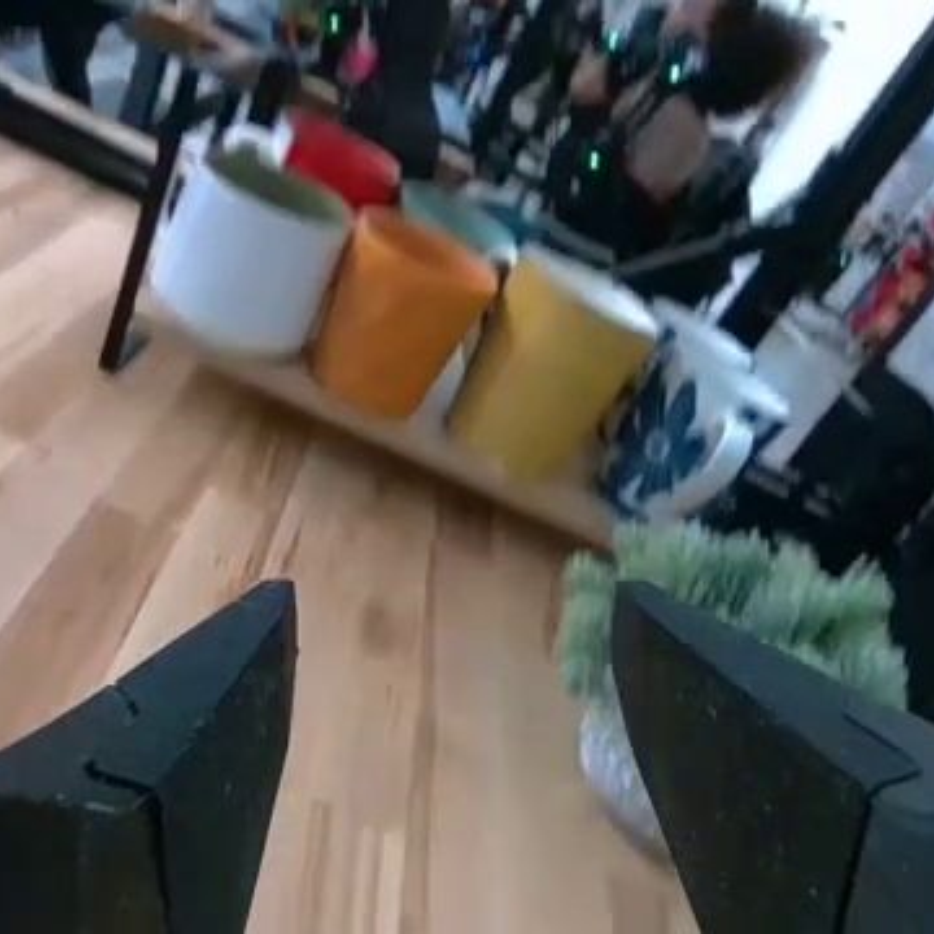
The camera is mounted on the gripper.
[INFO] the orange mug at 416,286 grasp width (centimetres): 7.8
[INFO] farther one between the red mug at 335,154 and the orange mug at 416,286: red mug
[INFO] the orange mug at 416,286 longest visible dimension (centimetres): 11.6
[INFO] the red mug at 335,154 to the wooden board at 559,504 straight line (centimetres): 26.8
